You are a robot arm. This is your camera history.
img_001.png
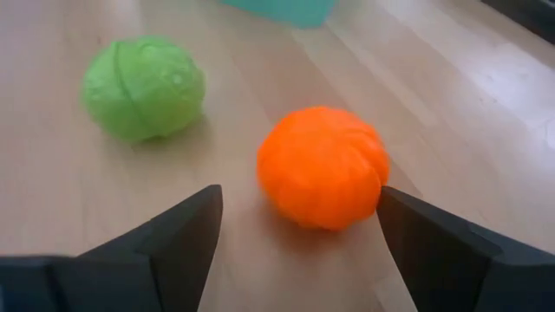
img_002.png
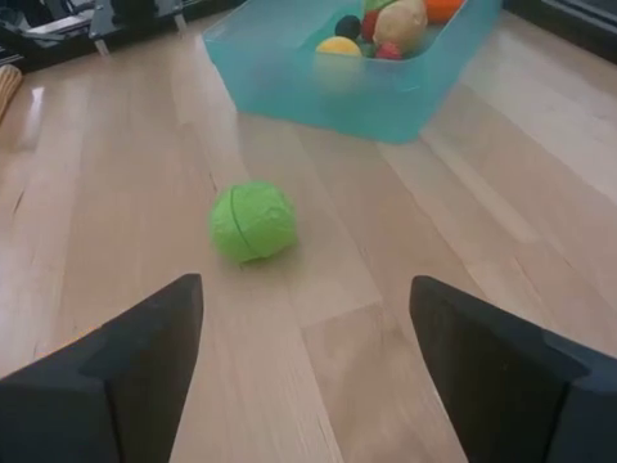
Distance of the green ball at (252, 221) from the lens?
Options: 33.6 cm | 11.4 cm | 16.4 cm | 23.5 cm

23.5 cm

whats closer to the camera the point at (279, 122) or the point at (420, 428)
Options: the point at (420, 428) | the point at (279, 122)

the point at (420, 428)

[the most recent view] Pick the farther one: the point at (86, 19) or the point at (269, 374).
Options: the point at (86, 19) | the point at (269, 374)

the point at (86, 19)

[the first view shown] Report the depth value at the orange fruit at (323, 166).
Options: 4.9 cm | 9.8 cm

9.8 cm

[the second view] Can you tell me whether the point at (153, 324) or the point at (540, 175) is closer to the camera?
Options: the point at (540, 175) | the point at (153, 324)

the point at (153, 324)

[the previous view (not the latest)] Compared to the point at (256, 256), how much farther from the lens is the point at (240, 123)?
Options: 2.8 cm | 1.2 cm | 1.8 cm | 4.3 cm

4.3 cm

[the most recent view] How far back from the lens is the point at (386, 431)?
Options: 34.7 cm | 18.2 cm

18.2 cm

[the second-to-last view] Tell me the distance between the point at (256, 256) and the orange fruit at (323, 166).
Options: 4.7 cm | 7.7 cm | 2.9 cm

4.7 cm

